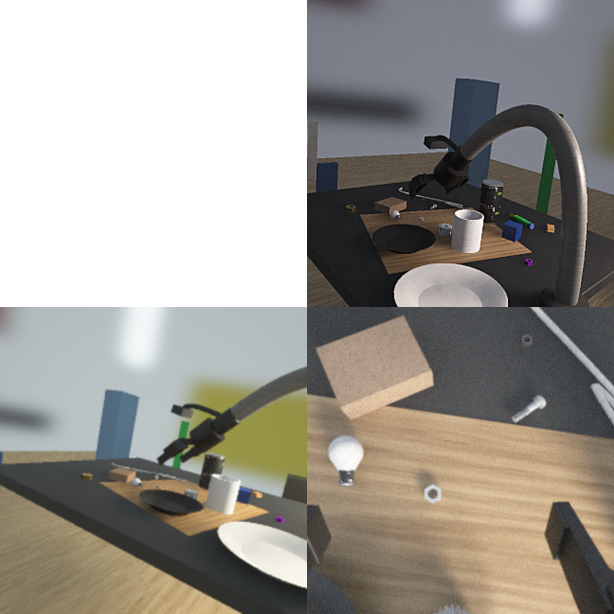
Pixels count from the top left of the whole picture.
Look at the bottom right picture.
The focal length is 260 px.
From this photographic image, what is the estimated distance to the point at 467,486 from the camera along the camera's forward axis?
0.220 meters

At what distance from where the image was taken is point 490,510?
0.217 metres

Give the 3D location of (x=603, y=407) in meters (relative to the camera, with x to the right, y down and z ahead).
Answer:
(0.129, -0.048, 0.239)

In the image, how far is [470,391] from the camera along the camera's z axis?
24.0cm

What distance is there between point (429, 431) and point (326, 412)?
0.091m

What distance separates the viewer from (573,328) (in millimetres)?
260

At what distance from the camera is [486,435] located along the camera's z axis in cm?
23.1

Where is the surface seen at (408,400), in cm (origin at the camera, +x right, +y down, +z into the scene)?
(-4.7, -5.4, 23.5)

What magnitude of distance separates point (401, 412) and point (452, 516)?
0.332ft

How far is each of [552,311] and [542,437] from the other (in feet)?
0.438

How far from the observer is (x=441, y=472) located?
22.1 centimetres

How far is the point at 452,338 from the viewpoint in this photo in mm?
251

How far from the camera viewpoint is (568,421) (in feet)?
0.782
